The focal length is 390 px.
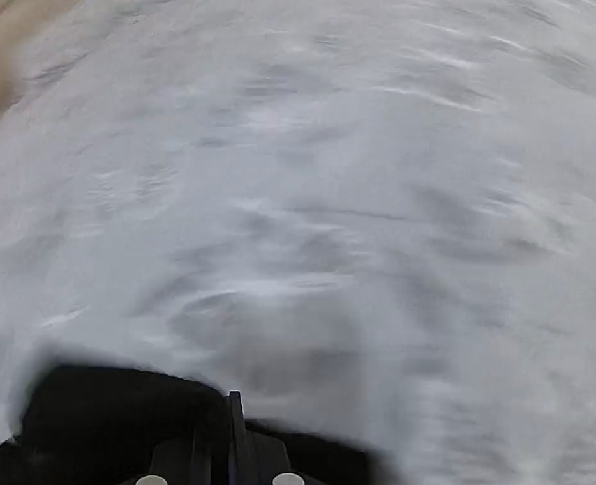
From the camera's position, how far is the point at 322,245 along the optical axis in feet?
0.777

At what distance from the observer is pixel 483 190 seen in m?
0.221

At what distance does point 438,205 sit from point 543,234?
0.215 ft

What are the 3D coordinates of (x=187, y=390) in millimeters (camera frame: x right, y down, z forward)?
(-59, 81, 201)

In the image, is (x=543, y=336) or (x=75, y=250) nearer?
(x=543, y=336)

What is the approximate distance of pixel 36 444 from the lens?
20.8cm

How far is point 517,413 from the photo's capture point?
0.143 metres

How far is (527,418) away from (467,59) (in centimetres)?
29.7

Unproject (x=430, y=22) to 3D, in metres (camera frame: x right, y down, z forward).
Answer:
(0.157, -0.248, 0.377)

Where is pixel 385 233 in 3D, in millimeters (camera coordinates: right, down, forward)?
(51, -6, 226)

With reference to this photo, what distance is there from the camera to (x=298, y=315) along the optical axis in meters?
0.211

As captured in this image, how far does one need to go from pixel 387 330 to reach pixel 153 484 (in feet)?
0.472

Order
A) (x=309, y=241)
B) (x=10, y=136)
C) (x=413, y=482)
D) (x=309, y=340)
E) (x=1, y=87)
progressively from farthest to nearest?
(x=1, y=87), (x=10, y=136), (x=309, y=241), (x=309, y=340), (x=413, y=482)

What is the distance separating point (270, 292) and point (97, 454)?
0.470ft

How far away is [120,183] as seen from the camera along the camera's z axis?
38.7 cm

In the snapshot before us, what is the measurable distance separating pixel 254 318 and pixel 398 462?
11.2 centimetres

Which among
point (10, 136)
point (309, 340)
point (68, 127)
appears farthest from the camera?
point (10, 136)

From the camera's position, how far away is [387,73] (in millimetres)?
333

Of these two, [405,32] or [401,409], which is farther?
[405,32]

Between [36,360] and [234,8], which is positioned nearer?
[36,360]

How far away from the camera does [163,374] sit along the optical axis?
0.216 m

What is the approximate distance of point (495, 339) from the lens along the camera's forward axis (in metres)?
0.167

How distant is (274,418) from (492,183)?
0.609ft
